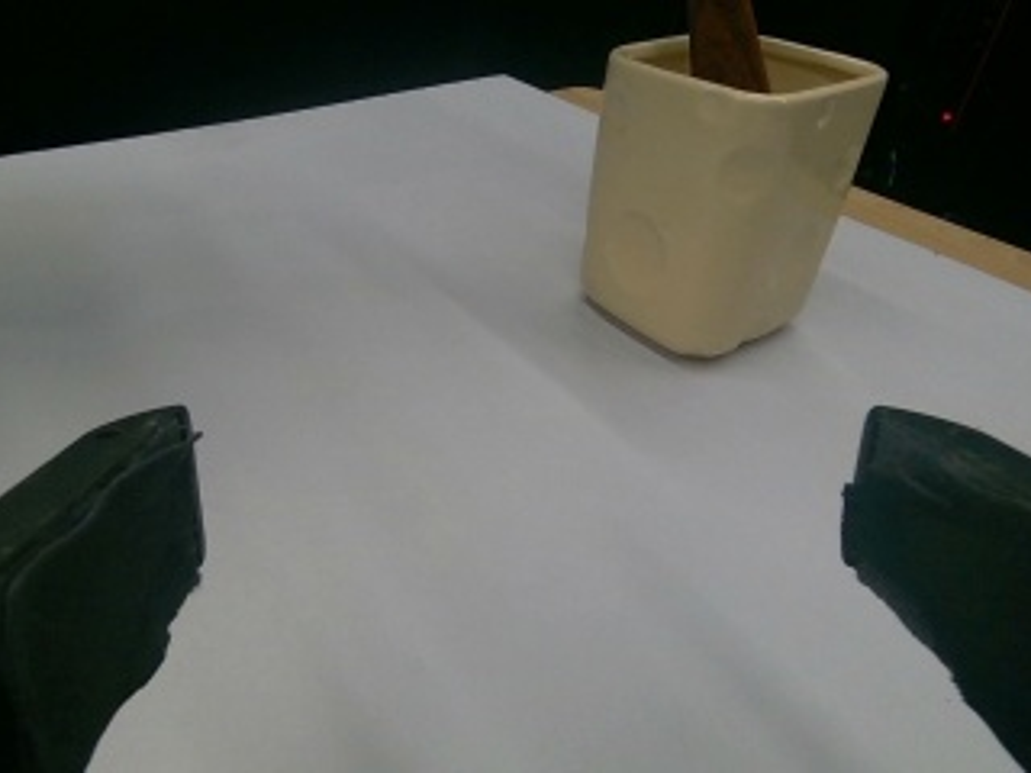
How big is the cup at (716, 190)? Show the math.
Actual size ~ 10.3 cm
Opposite edges: (676, 353), (742, 90)
Size in pixels = sqrt((742 - 676)**2 + (353 - 90)**2) = 271 px
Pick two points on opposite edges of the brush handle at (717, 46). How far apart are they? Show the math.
Actual size ~ 2.3 cm
Opposite edges: (691, 46), (758, 46)
Size in pixels = 758 - 691 = 67 px
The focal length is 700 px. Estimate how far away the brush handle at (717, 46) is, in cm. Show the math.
Distance from the camera = focal length * actual size / size in pixels = 700 * 2.3 / 67 = 24.0 cm
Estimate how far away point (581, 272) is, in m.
0.32
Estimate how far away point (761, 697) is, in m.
0.18
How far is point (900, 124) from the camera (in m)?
1.62
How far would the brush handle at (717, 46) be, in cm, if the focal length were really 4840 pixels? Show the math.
Distance from the camera = focal length * actual size / size in pixels = 4840 * 2.3 / 67 = 166.1 cm
